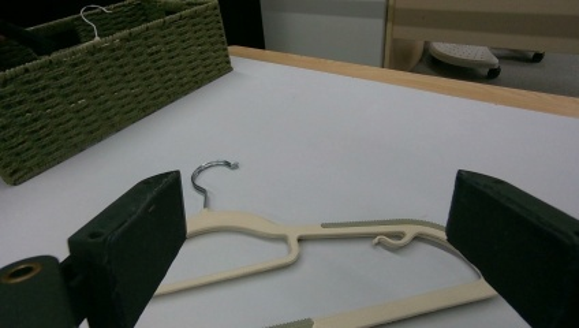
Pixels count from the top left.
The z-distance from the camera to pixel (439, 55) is 1728 millimetres.
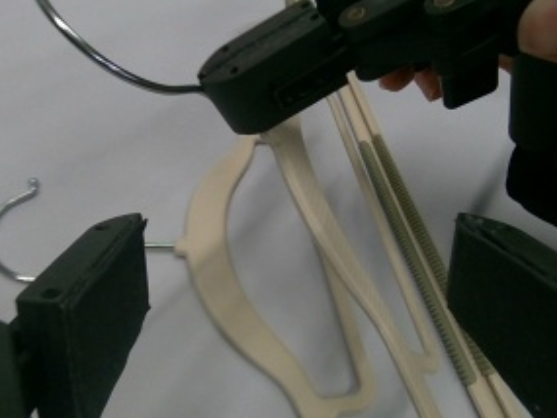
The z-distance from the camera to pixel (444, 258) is 233 millimetres.
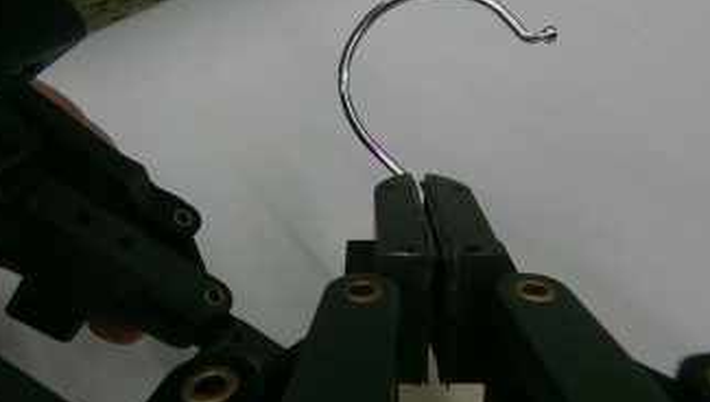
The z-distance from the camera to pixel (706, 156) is 189 millimetres.
